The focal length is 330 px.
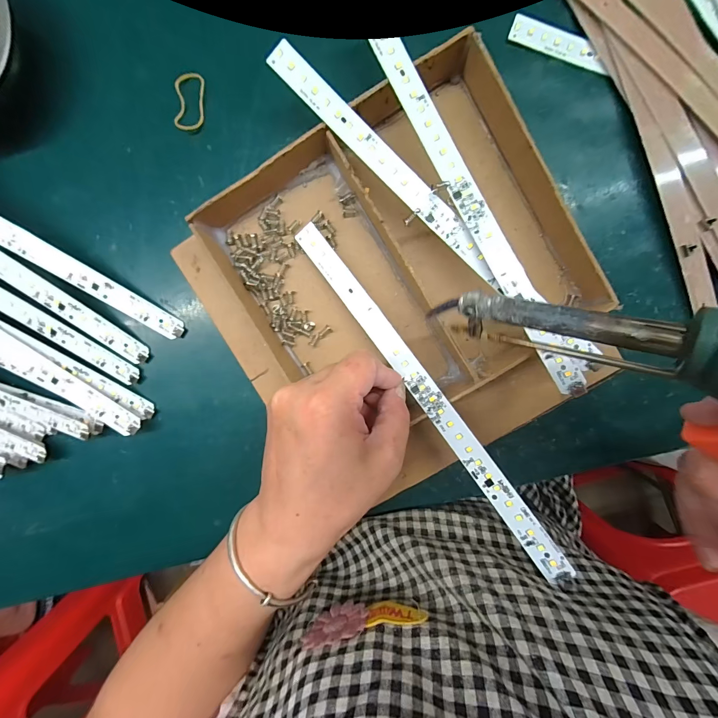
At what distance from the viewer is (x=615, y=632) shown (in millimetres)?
166

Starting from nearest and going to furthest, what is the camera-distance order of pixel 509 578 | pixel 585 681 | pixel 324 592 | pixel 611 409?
pixel 585 681 < pixel 509 578 < pixel 324 592 < pixel 611 409

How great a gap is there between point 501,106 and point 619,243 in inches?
5.20

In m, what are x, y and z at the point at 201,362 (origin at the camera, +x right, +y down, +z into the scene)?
(-0.128, 0.003, 0.269)

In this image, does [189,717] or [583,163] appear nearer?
[189,717]

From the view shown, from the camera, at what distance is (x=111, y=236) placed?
0.262 meters

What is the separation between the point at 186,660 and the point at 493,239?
31.7 centimetres

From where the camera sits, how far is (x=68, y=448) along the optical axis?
0.277 m

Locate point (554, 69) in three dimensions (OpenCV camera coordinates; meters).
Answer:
(0.140, -0.206, 0.237)

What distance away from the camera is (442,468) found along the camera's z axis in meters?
0.267

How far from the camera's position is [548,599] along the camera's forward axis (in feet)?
0.598

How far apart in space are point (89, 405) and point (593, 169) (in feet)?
1.378

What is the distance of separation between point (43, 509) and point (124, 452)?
89 mm

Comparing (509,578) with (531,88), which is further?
(531,88)

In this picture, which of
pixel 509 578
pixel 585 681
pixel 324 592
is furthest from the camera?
pixel 324 592

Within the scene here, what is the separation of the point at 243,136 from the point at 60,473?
31.4 centimetres

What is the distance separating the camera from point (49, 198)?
26.1 centimetres

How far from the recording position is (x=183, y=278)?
26.2 centimetres

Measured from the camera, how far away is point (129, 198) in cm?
26.0

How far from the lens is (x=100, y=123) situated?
0.851 ft

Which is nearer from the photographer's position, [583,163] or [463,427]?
[463,427]

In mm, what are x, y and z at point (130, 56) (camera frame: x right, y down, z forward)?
(-173, -229, 251)

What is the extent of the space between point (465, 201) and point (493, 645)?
0.829ft
